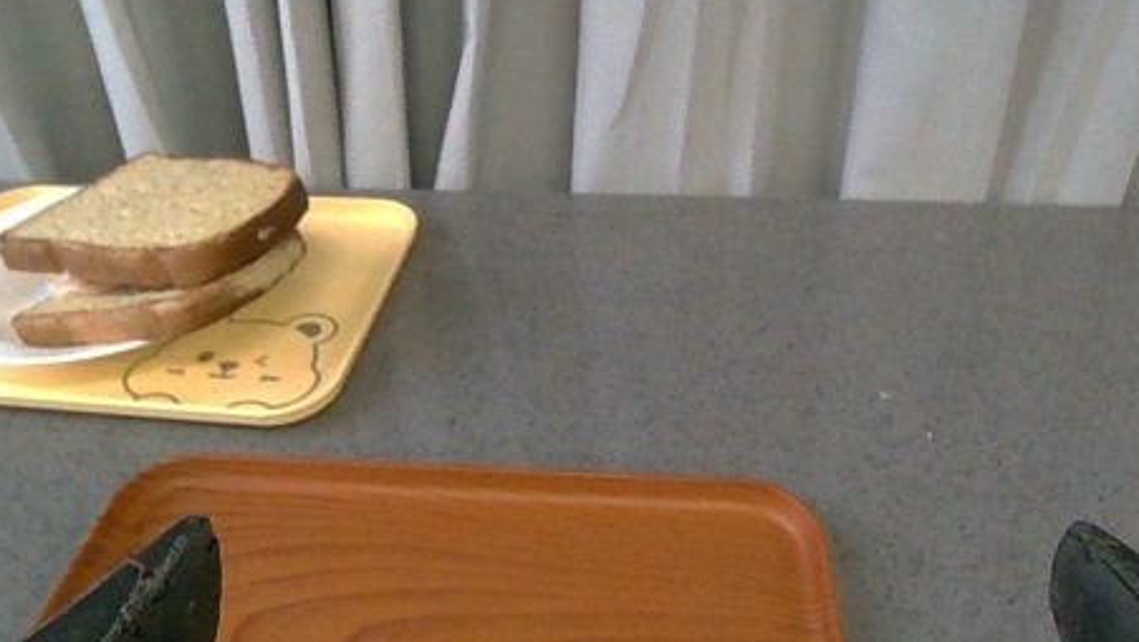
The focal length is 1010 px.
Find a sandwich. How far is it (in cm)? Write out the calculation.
Location: (162, 246)
Edge pixels: (32, 272), (304, 213)
Span in the image = sqrt((304 - 32)^2 + (272 - 213)^2) = 278 px
Actual span ≈ 14.4 cm
Distance from the camera = focal length * actual span / span in the image = 1010 * 14.4 / 278 = 52.3 cm
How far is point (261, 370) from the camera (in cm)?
53.9
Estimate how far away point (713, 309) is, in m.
0.585
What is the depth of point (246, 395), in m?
0.521
